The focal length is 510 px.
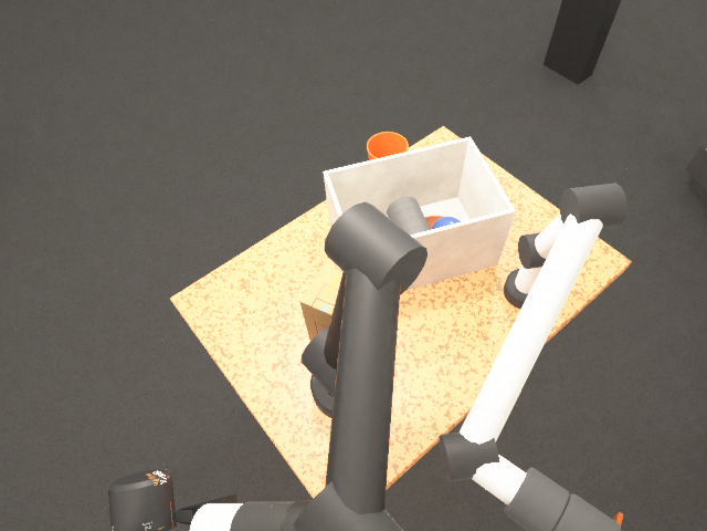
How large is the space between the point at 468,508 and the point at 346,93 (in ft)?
6.51

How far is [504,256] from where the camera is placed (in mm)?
1050

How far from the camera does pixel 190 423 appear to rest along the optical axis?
5.623 feet

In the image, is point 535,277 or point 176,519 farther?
point 535,277

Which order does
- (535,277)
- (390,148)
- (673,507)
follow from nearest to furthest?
(535,277), (390,148), (673,507)

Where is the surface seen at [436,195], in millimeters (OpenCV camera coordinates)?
(182, -153, 1114)

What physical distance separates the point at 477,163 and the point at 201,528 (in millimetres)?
759

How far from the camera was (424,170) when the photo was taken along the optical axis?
1039 millimetres

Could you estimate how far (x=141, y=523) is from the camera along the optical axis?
0.67 m

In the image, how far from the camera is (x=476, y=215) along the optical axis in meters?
1.06

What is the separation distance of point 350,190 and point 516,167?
4.914 ft

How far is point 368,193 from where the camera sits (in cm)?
104.5

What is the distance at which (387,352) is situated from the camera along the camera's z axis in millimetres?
597

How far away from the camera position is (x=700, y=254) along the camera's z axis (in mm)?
1992

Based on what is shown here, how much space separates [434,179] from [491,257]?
202 mm

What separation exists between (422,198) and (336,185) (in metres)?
0.21

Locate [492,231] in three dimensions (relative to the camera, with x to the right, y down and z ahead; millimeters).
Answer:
(253, -62, 930)

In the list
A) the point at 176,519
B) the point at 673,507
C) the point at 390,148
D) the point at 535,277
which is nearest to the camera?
the point at 176,519

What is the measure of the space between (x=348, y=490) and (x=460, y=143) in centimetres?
69.3

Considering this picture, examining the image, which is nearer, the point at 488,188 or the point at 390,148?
the point at 488,188

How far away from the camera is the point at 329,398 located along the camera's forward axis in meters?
0.86

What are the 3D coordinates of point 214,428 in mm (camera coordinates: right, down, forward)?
(-456, 536, 1700)

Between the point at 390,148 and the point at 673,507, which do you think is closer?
the point at 390,148
